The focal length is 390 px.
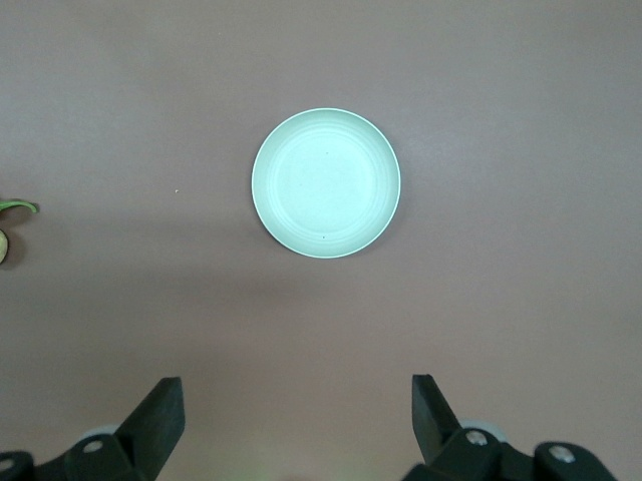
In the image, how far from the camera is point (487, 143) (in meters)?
0.595

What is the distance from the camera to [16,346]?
2.162ft

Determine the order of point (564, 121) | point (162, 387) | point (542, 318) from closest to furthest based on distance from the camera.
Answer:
point (162, 387) → point (564, 121) → point (542, 318)

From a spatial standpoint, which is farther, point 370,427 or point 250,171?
point 370,427

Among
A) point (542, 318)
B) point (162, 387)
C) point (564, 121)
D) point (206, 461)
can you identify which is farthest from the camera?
point (206, 461)

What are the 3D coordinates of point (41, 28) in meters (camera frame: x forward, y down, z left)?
(0.585, -0.324, 0.428)

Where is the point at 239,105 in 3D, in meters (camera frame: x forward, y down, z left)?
(0.595, -0.210, 0.130)

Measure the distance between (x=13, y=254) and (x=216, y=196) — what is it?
14.01 inches

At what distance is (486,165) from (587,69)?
0.660ft

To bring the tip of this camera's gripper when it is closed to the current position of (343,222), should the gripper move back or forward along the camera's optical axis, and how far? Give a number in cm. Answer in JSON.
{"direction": "forward", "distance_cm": 44.8}

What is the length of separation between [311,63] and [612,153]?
1.579ft

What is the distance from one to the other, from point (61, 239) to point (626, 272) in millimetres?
918

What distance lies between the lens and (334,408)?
662 millimetres

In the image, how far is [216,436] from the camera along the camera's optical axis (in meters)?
0.674

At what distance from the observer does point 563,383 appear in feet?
2.122

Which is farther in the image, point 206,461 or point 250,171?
point 206,461

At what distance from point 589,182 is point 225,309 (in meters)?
0.612

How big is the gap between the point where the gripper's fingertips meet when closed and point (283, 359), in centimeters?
50.9

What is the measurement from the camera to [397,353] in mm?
646

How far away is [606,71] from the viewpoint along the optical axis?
57.4 centimetres

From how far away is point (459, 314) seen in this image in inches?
24.98

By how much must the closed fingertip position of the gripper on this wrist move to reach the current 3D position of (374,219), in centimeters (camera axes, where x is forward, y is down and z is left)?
(44.0, -9.4, -9.0)

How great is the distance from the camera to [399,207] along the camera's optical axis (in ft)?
2.009

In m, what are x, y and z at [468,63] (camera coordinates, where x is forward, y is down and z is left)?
(0.578, -0.268, -0.218)

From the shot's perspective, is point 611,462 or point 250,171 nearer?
point 250,171

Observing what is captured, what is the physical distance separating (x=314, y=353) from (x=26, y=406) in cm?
51.7

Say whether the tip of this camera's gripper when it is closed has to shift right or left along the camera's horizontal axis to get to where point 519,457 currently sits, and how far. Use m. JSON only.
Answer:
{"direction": "right", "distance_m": 0.063}
